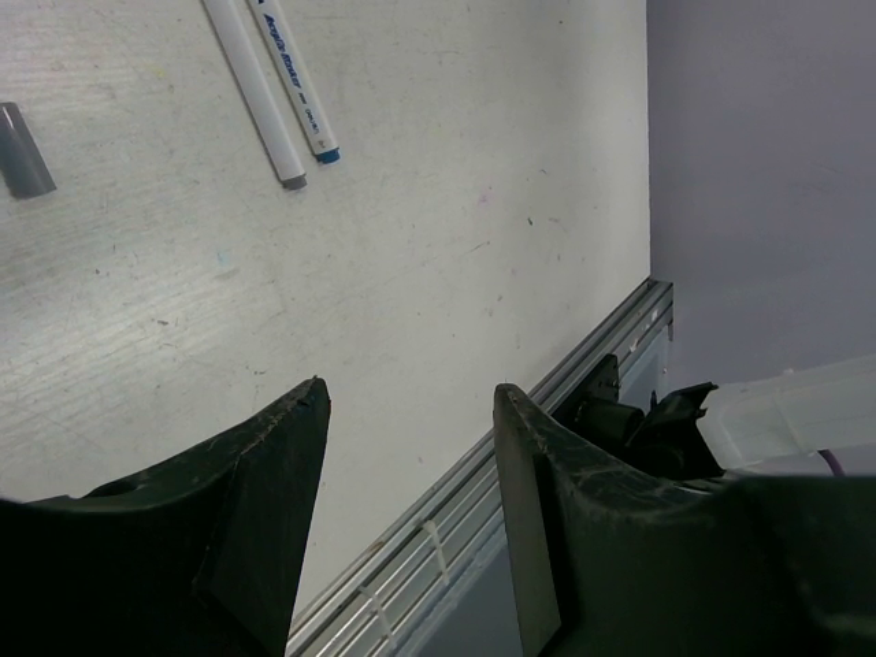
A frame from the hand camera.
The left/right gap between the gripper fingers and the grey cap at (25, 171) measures 5.3 inches to the left.
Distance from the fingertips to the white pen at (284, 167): 6.4 inches.
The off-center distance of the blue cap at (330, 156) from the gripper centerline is 1.8 inches to the left.
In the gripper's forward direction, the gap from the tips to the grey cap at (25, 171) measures 3.1 inches.
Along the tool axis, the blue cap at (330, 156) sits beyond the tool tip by 6.6 inches.
